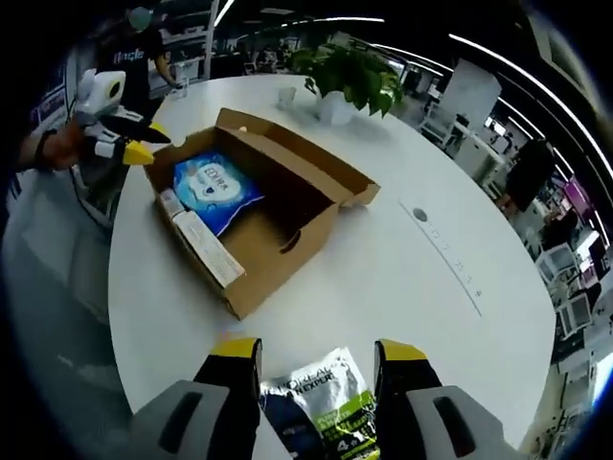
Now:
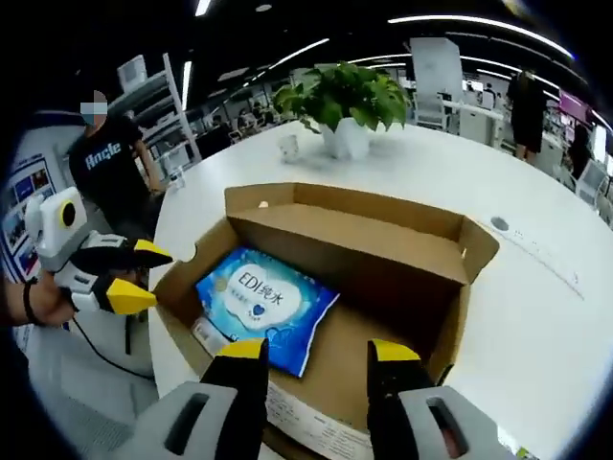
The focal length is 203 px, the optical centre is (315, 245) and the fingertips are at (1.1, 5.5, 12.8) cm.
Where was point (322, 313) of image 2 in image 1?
[248, 202]
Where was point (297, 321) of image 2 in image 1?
[230, 203]
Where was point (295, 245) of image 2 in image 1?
[250, 160]
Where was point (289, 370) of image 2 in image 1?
[213, 229]
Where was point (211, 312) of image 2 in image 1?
[177, 186]
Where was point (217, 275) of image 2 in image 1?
[192, 163]
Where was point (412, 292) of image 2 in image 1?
[306, 203]
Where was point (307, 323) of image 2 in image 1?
[236, 205]
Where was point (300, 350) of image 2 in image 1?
[224, 219]
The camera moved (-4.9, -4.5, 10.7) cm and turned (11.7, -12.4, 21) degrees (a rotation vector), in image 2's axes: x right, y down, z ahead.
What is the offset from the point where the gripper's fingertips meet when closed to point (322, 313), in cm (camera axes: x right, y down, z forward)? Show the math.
Match in image 1: (248, 202)
Lens distortion: too large to triangulate
Depth by eye ≈ 19.5 cm
Right of the camera ≈ 0.8 cm
Down from the camera ≈ 6.7 cm
Offset = (right, down, depth) - fingertips = (0.8, 6.7, 19.5) - (1.1, 5.5, 12.8) = (-0.3, 1.2, 6.7) cm
If I closed now, would that point be between the fingertips? no
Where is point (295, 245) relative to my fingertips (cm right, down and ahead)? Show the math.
Match in image 1: (250, 160)
Lens distortion: too large to triangulate
Depth by eye ≈ 21.3 cm
Right of the camera = (x - centre x) × depth / focal length = (295 - 315) × 21.3 / 203 = -2.1 cm
Down from the camera = (y - centre y) × depth / focal length = (245 - 245) × 21.3 / 203 = 0.0 cm
Offset = (right, down, depth) - fingertips = (-2.1, 0.0, 21.3) - (1.1, 5.5, 12.8) = (-3.2, -5.5, 8.5) cm
If I closed now, would that point be between the fingertips? no
